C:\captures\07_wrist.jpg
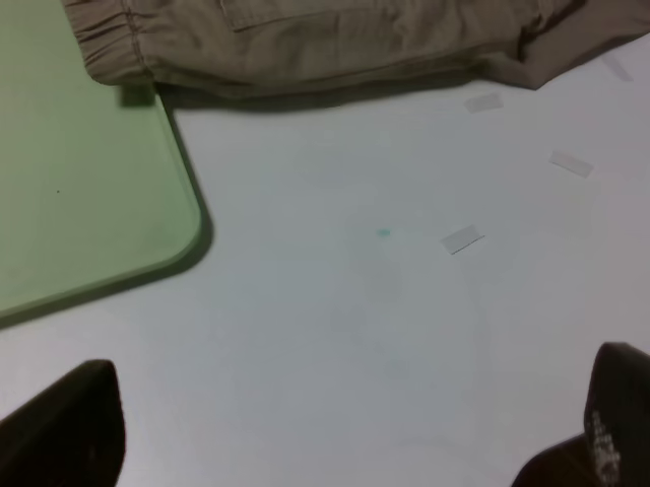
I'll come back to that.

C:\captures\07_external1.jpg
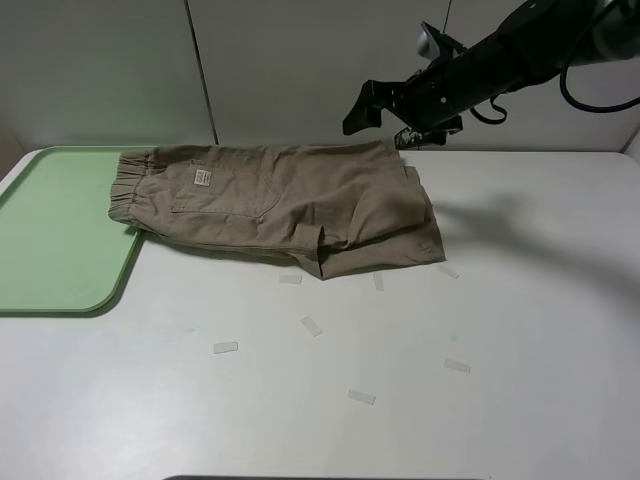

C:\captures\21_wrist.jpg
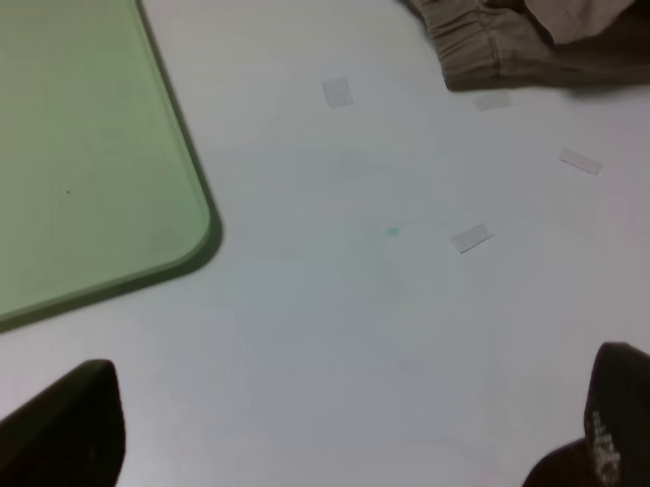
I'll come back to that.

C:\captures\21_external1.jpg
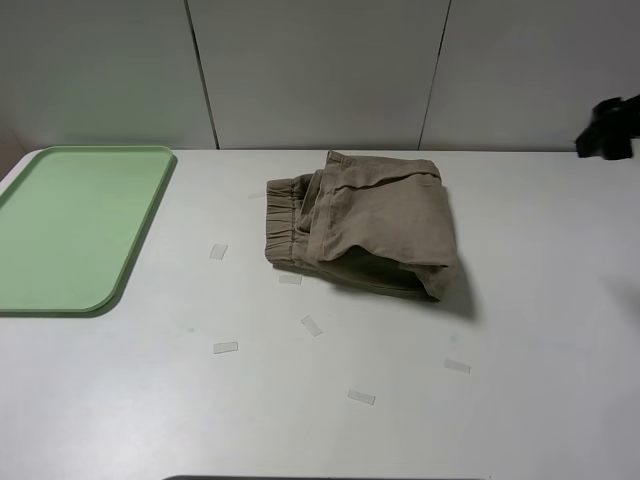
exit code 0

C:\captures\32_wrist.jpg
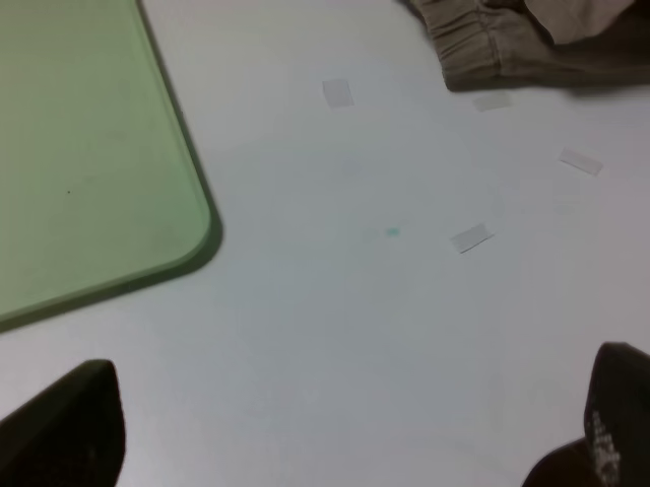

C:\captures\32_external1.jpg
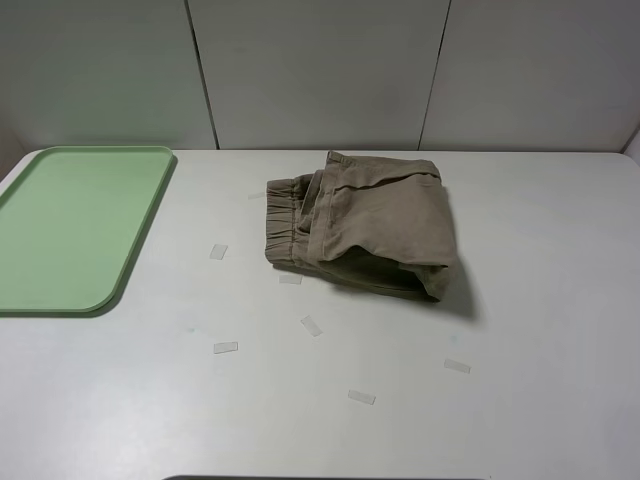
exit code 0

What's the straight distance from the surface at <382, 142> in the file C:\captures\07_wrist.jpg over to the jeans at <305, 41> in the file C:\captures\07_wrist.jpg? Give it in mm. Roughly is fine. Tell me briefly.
I'd say 92 millimeters.
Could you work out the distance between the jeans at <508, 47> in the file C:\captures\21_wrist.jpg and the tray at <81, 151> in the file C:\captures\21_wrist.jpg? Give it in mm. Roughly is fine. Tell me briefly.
That's roughly 321 millimeters.
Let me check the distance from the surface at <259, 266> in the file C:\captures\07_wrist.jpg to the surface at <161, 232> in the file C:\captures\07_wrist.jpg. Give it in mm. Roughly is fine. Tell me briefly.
I get 68 millimeters.
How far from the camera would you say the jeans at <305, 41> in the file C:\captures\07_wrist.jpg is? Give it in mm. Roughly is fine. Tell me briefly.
It's about 450 millimeters away.
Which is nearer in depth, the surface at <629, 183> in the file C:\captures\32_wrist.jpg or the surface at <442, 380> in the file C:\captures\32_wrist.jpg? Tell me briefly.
Going with the surface at <442, 380> in the file C:\captures\32_wrist.jpg.
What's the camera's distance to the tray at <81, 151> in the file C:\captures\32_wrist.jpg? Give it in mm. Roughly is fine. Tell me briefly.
Close to 441 millimeters.
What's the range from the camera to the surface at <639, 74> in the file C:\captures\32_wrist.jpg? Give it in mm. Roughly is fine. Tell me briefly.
Somewhere near 487 millimeters.
